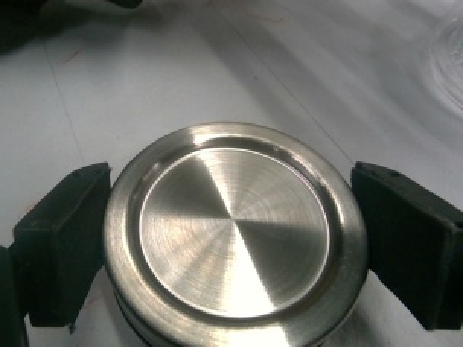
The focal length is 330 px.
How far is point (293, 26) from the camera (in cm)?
17.2
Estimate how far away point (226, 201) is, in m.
0.083
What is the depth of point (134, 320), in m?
0.070
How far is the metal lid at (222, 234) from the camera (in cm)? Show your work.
Actual size ≈ 6.1 cm
Edge pixels: (105, 234), (364, 234)
Size in the image = 364 - 105 = 259 px
Depth = focal length × actual size / size in the image = 330 × 6.1 / 259 = 7.8 cm
